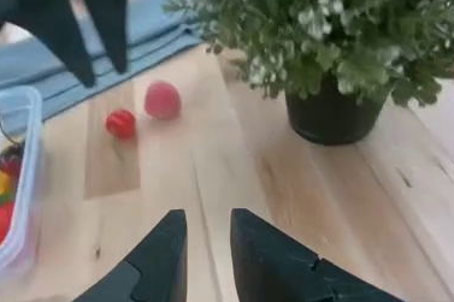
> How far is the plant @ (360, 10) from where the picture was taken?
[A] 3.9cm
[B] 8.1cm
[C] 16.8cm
[C] 16.8cm
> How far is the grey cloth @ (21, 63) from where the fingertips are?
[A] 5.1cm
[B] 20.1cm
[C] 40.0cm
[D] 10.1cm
[C] 40.0cm
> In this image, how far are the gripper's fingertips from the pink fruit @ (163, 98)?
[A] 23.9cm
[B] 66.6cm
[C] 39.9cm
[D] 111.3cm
[A] 23.9cm
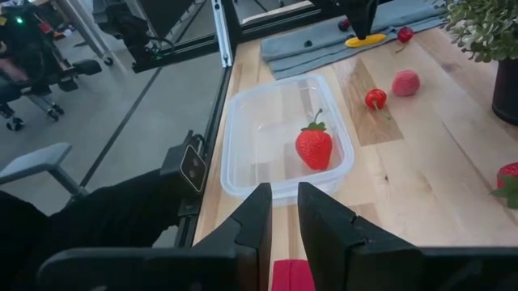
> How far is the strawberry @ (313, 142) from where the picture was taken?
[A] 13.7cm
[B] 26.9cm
[B] 26.9cm
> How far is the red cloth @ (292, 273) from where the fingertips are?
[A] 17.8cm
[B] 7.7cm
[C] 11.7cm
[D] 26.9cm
[C] 11.7cm
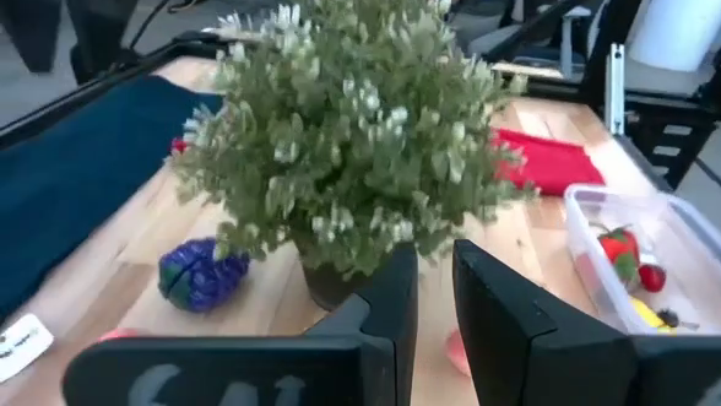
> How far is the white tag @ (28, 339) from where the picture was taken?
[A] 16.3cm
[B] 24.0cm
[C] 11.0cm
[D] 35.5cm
[B] 24.0cm
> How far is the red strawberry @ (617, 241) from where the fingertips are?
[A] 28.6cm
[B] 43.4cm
[A] 28.6cm
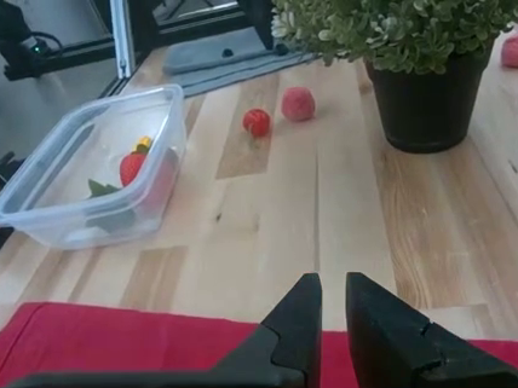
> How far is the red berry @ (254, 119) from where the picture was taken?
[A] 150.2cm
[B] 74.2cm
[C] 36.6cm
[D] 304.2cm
[C] 36.6cm
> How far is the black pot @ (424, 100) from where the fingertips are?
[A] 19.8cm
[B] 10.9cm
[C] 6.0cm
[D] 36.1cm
[A] 19.8cm
